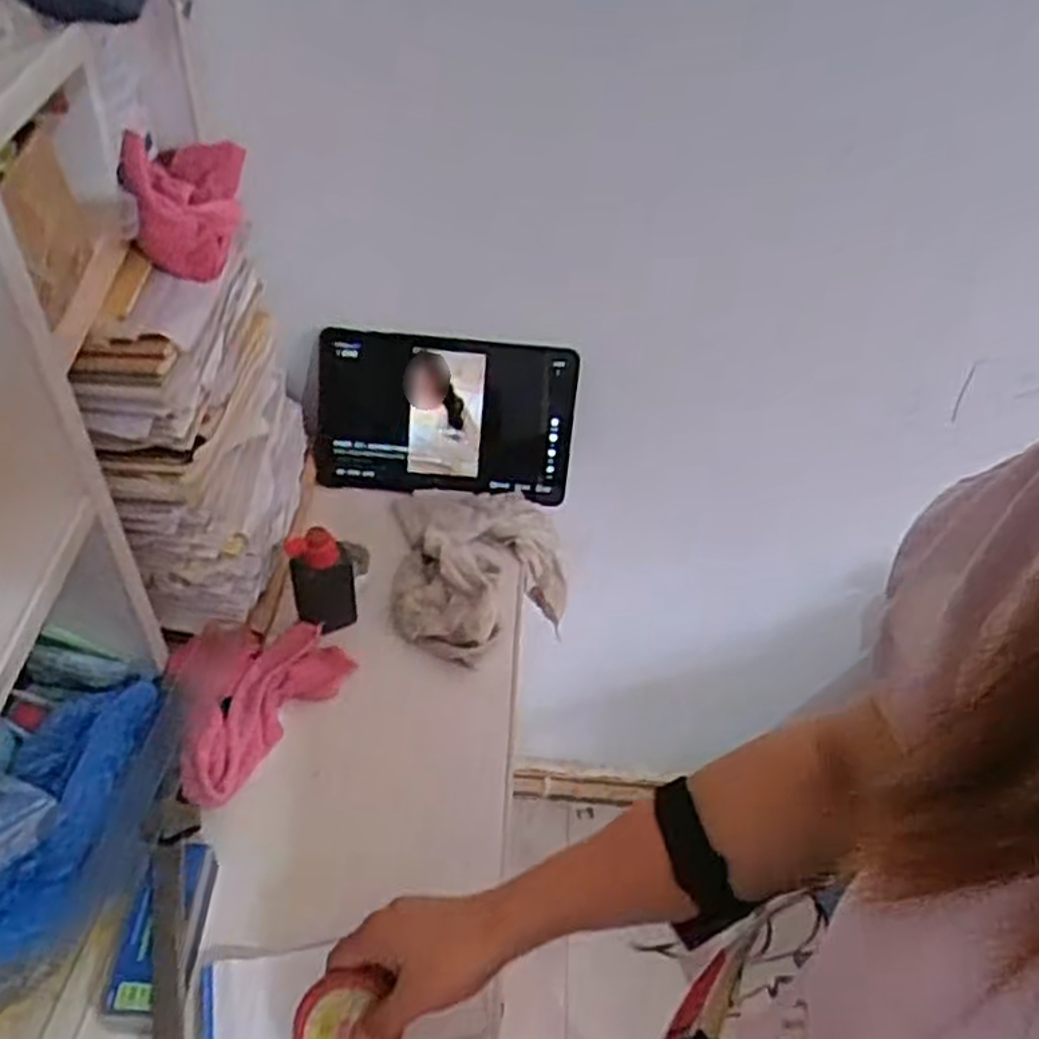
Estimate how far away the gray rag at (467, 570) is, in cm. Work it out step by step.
Opposite edges: (391, 583), (567, 583)
Real size ≈ 16.6 cm
Size in pixels = 567 - 391 = 176 px
Focal length ≈ 910 px
Distance = focal length * real size / size in pixels = 910 * 16.6 / 176 = 85.8 cm
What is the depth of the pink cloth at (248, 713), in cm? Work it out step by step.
Opposite edges: (188, 801), (342, 648)
Real size ≈ 17.6 cm
Size in pixels = sqrt((342 - 188)^2 + (801 - 648)^2) = 217 px
Distance = focal length * real size / size in pixels = 910 * 17.6 / 217 = 73.8 cm
